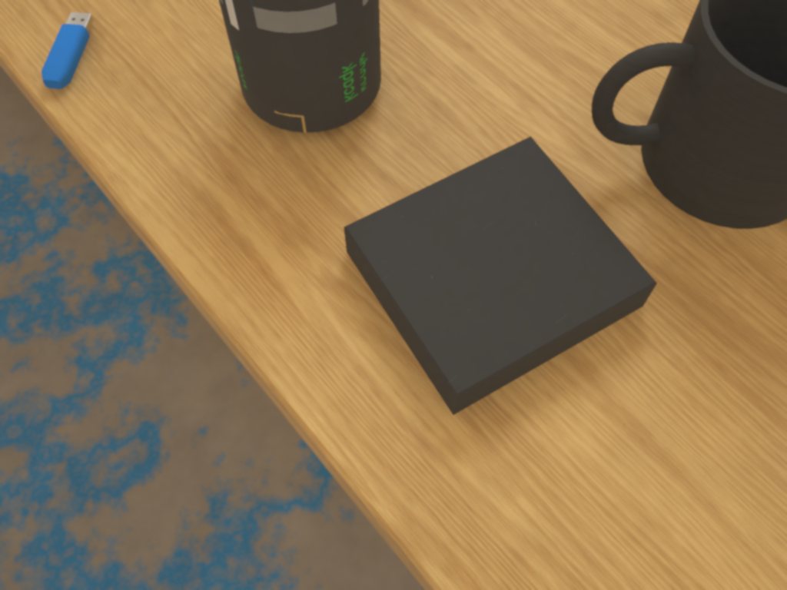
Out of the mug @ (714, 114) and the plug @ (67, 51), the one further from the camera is the plug.
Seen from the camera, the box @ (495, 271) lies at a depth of 13.4 inches.
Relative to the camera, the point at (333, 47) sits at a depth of 13.9 inches.
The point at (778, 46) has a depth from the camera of 14.9 inches.
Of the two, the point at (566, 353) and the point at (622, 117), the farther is the point at (622, 117).
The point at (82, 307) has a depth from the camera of 42.1 inches.
